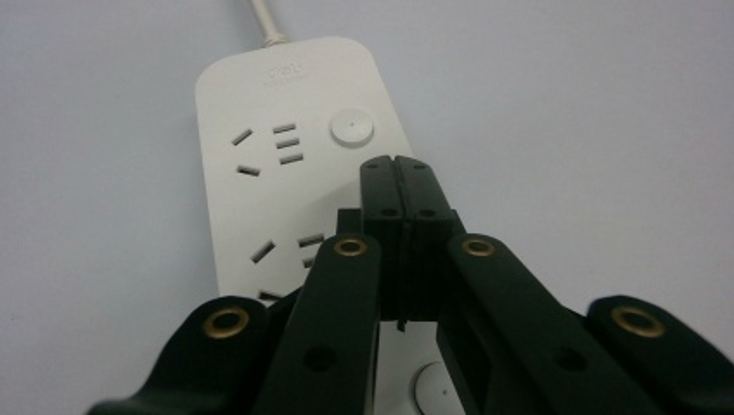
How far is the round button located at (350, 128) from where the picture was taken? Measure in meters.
Roughly 0.129 m from the viewpoint.

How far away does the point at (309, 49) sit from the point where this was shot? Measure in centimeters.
Around 14.8 cm.

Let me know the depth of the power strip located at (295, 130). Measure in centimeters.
It's roughly 13.2 cm from the lens.

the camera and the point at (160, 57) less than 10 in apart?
Yes.

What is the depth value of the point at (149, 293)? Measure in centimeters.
Its depth is about 13.9 cm.

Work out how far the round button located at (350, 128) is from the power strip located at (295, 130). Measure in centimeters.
I'd say 2.0 cm.

